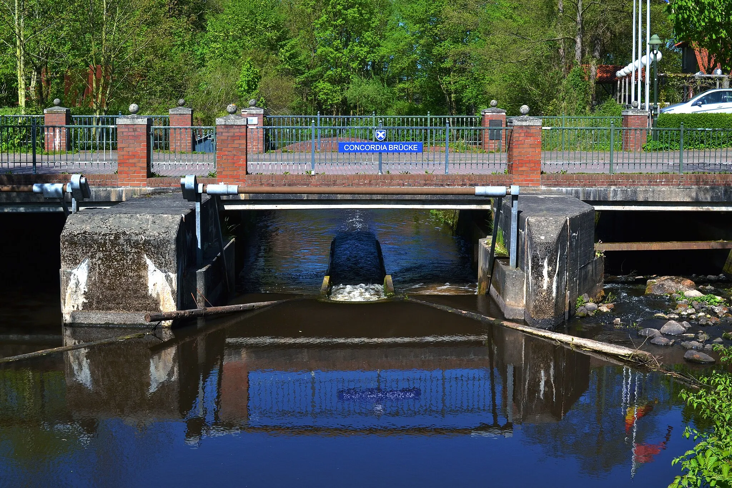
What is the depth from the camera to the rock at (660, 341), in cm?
1071.1
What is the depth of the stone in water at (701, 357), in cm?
989.8
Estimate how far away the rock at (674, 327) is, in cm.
1125.0
